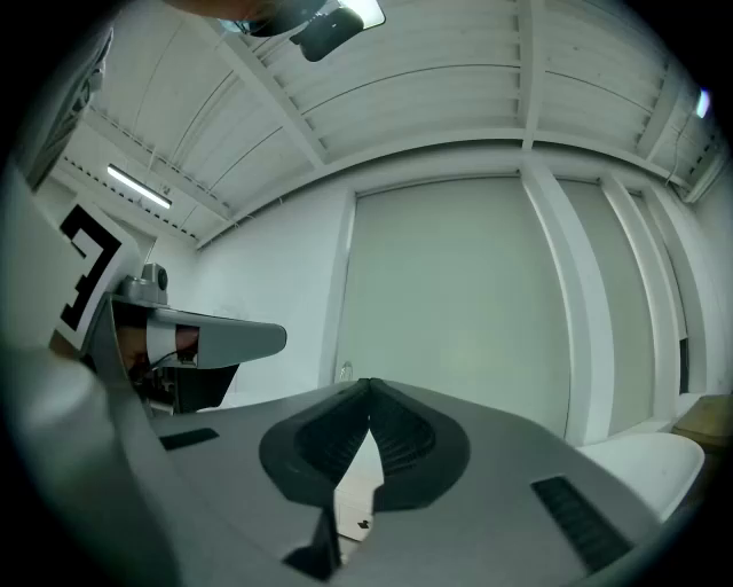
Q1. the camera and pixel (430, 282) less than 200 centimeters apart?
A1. Yes

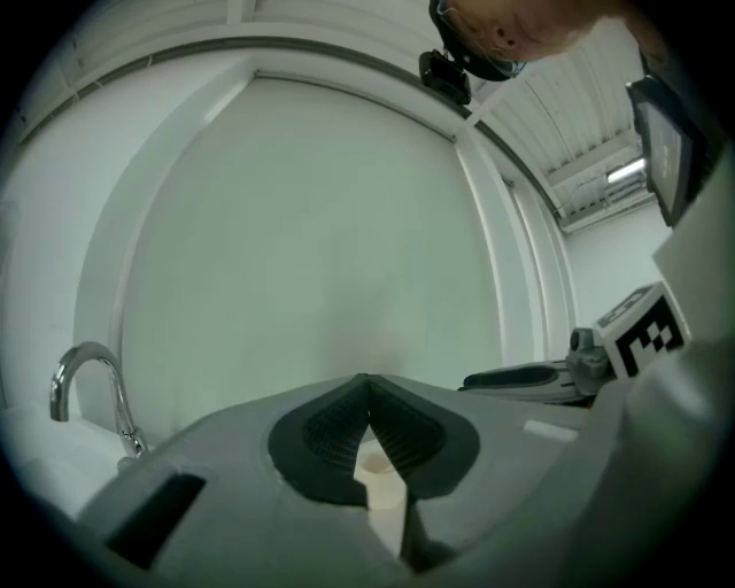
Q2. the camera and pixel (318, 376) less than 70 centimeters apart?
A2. Yes

